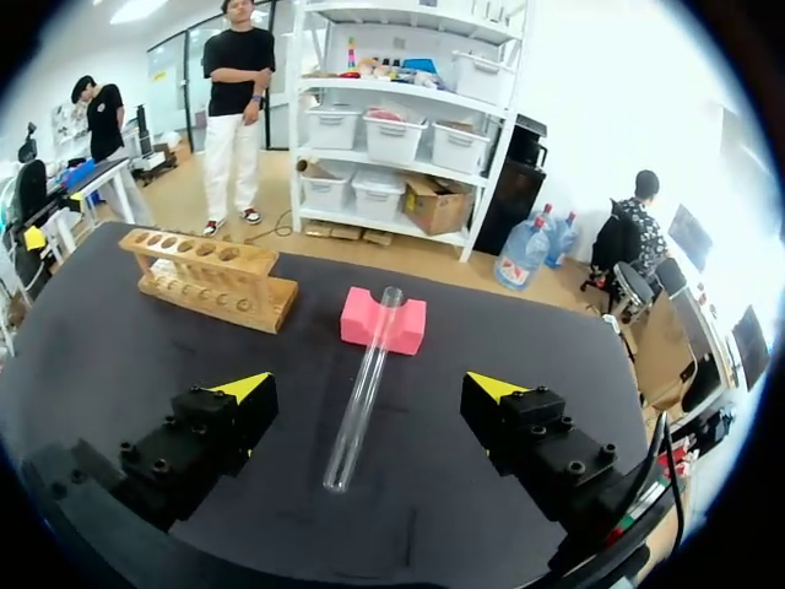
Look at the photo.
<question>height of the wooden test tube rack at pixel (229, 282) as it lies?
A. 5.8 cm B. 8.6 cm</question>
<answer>B</answer>
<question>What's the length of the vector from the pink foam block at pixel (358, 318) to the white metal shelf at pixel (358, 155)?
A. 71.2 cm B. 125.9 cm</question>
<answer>B</answer>
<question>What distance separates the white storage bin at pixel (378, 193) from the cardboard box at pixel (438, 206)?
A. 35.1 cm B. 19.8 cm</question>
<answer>A</answer>
